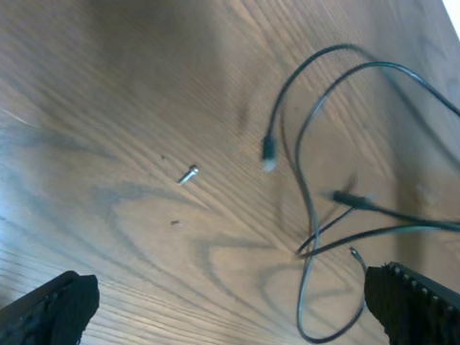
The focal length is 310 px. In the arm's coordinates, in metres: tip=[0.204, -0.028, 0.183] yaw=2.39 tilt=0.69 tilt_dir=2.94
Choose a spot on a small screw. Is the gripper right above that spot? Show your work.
Small screw: at (193, 171)
Where the gripper would land: (88, 191)
Offset right in the image ~ 0.095 m
Offset up in the image ~ 0.011 m
Image right, in the arm's axes = (cos(yaw), sin(yaw)) = (cos(2.39), sin(2.39)) = (-0.731, 0.683)
Image up, in the arm's axes = (-sin(yaw), cos(yaw)) = (-0.683, -0.731)
Move = offset right * image right + offset up * image up = 0.095 * (-0.731, 0.683) + 0.011 * (-0.683, -0.731) = (-0.077, 0.057) m
Target = tip + move = (0.204, -0.028) + (-0.077, 0.057) = (0.127, 0.029) m
Distance to move = sqrt((-0.077)**2 + 0.057**2) = 0.096 m
Lined up (within 0.02 m)? 0.096 >= 0.02, so no
